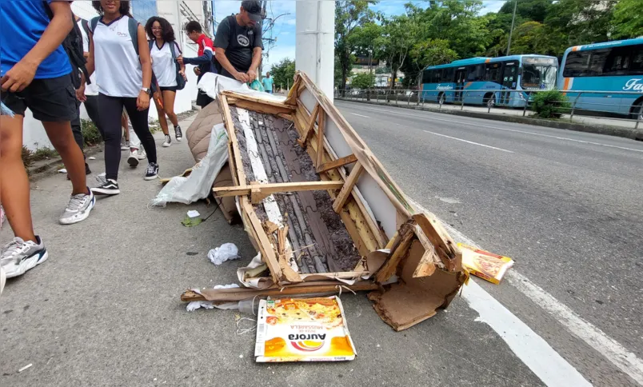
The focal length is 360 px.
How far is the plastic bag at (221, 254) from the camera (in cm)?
249.6
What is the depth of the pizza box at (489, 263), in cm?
252.3
